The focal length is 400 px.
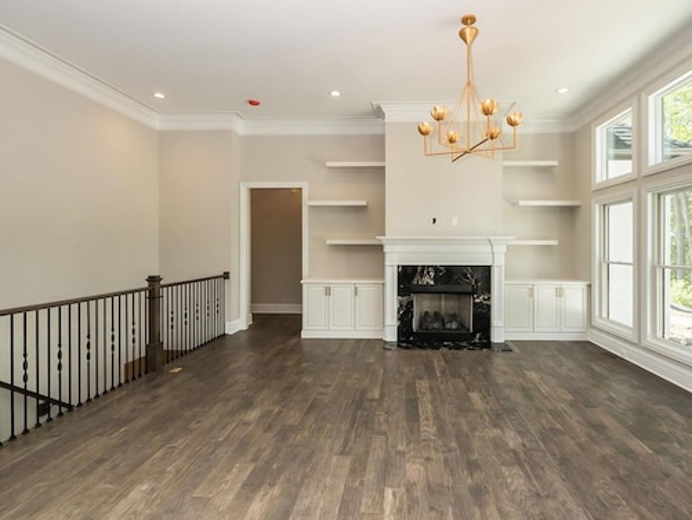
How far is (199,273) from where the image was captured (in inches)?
236

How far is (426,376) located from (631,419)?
172cm

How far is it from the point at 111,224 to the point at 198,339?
6.09 feet

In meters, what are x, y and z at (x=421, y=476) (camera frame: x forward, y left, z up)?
(2.22, -0.43, -1.20)

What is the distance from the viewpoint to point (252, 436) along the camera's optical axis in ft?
9.08

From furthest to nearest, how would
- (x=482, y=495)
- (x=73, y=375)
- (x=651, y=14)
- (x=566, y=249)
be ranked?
1. (x=566, y=249)
2. (x=73, y=375)
3. (x=651, y=14)
4. (x=482, y=495)

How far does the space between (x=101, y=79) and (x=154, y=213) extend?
6.18 ft

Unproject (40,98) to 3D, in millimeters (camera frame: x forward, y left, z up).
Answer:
(4127, 3023, 1604)

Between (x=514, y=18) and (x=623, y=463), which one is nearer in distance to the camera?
(x=623, y=463)

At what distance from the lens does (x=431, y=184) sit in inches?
212

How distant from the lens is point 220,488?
2.18 m

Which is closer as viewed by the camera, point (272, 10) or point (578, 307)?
point (272, 10)

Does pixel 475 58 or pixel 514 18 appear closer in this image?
pixel 514 18

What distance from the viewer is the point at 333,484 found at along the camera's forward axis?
2.18 metres

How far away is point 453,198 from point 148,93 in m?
4.09

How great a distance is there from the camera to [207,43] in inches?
145

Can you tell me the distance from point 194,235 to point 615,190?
18.5 feet

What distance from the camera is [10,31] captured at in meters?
3.59

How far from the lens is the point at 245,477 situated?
2.27 meters

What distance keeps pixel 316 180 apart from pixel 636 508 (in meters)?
5.22

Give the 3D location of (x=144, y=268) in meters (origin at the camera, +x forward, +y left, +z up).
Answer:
(5.79, 2.81, -0.12)

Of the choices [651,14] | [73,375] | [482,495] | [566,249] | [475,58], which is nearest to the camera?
[482,495]

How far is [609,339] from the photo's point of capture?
4707 mm
